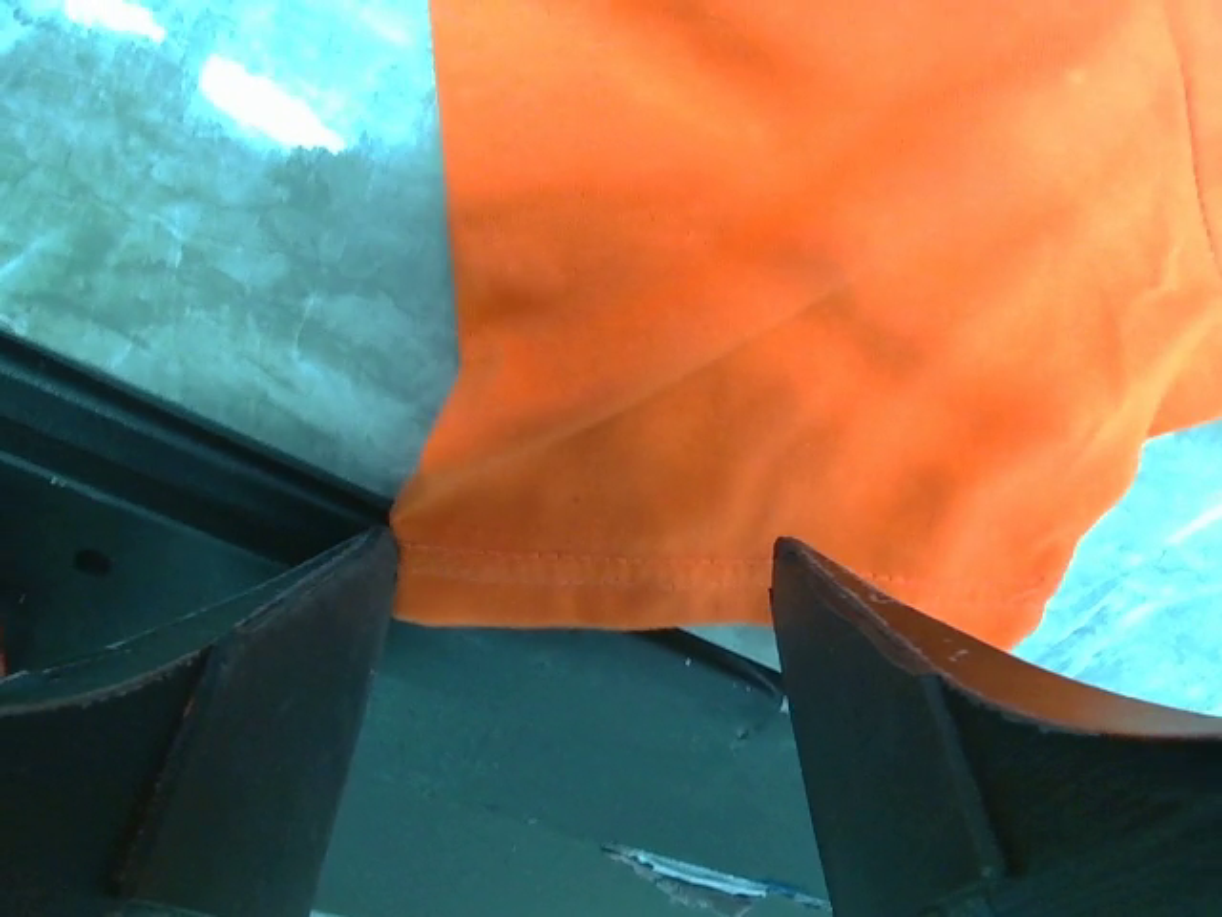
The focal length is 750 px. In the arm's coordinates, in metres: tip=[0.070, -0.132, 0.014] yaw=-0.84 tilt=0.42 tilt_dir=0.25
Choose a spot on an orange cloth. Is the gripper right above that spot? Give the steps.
Orange cloth: at (850, 277)
Spot straight below the gripper: (571, 525)
Error right in the picture ≈ 0.053 m
Error up in the picture ≈ 0.050 m
Picture right, in the arm's axes = (cos(yaw), sin(yaw)) = (cos(-0.84), sin(-0.84)) = (0.667, -0.745)
Picture up, in the arm's axes = (-sin(yaw), cos(yaw)) = (0.745, 0.667)
Move = error right * picture right + error up * picture up = 0.053 * (0.667, -0.745) + 0.050 * (0.745, 0.667) = (0.073, -0.006) m
Target = tip + move = (0.070, -0.132) + (0.073, -0.006) = (0.143, -0.138) m
Distance to move = sqrt(0.073^2 + (-0.006)^2) = 0.073 m
Lined up (within 0.02 m)? 0.073 >= 0.02, so no
